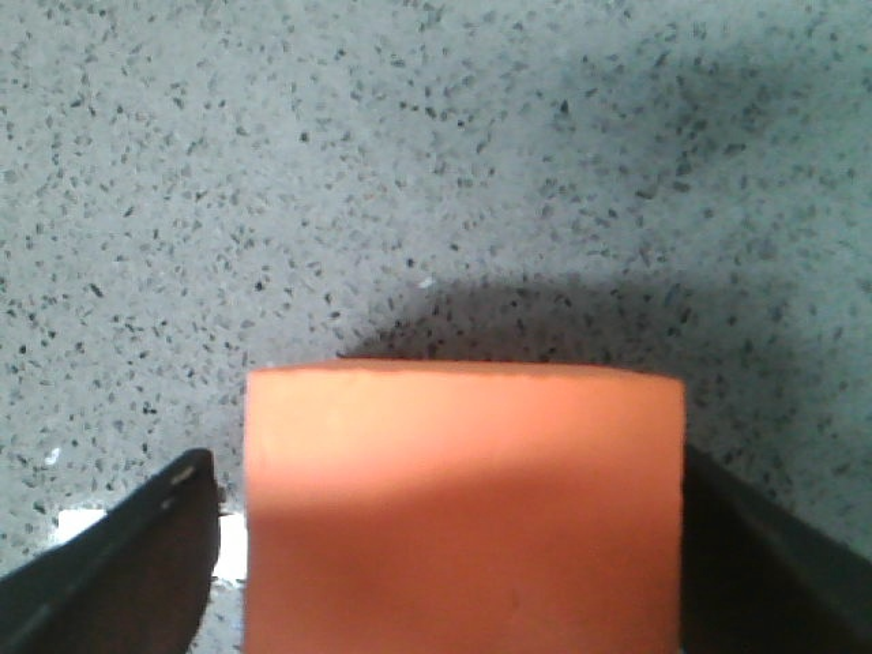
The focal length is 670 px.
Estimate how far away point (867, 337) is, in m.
0.148
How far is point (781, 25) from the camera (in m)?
0.154
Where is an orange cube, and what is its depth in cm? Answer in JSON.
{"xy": [463, 503], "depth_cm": 9.0}
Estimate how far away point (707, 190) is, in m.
0.152
